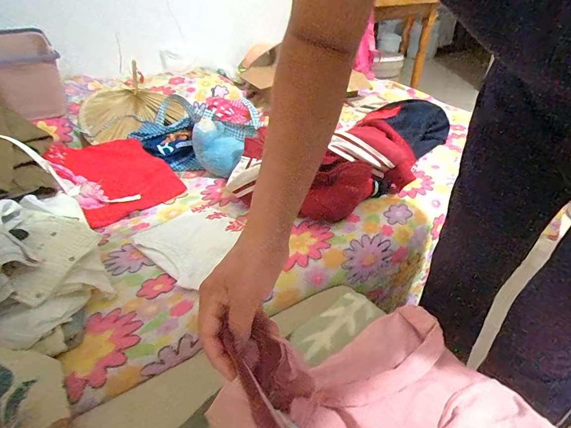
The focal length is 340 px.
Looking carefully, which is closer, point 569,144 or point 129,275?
point 569,144

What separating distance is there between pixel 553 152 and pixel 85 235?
69.0cm

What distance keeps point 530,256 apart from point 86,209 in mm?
814

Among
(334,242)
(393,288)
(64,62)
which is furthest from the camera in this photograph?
(64,62)

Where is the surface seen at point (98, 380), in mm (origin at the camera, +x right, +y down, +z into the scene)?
(-253, 225, 464)

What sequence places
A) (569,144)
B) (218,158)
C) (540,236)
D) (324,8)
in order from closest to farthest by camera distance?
(324,8)
(569,144)
(540,236)
(218,158)

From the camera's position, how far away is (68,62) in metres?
1.141

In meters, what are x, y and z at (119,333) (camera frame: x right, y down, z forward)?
(-0.247, 0.178, 0.511)

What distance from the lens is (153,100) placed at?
3.513 feet

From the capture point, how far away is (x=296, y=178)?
342 mm

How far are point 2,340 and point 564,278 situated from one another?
723 millimetres

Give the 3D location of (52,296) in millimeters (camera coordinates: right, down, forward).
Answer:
(-343, 122, 506)

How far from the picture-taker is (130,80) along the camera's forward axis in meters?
1.129

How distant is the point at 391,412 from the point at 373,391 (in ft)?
0.103

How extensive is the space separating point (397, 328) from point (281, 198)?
30.5 cm

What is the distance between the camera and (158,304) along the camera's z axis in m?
0.553

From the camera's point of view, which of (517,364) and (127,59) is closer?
(517,364)

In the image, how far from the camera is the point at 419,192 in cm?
81.5

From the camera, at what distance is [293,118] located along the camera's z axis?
14.06 inches

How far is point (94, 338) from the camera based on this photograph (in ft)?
1.643

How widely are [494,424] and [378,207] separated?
464mm

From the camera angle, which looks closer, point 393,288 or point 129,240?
point 129,240

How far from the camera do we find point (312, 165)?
1.157 feet
